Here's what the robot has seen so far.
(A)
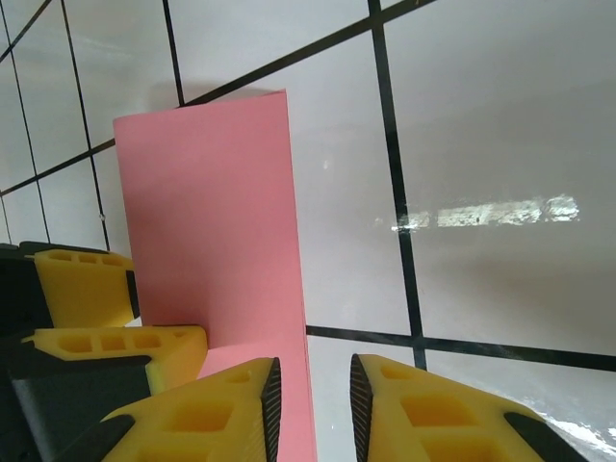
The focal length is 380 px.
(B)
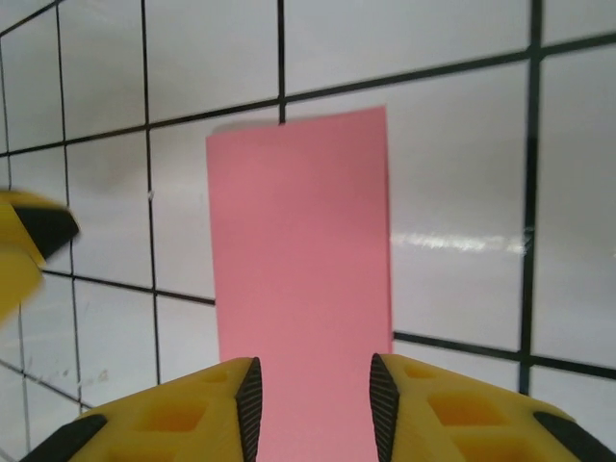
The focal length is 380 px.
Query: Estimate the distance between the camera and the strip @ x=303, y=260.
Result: 17.3 cm
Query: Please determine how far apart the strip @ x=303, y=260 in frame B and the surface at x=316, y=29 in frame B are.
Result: 10.0 cm
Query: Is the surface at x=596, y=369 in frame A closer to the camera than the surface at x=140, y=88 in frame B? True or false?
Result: true
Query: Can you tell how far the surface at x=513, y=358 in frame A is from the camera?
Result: 10.5 cm
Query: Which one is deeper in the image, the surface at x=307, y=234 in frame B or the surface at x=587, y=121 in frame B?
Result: the surface at x=307, y=234 in frame B
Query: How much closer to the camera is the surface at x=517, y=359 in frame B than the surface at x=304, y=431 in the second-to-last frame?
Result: 2.9 cm
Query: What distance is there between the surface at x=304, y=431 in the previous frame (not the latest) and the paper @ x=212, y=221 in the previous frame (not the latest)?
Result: 9.7 cm
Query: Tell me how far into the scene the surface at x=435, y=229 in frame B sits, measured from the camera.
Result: 14.1 cm
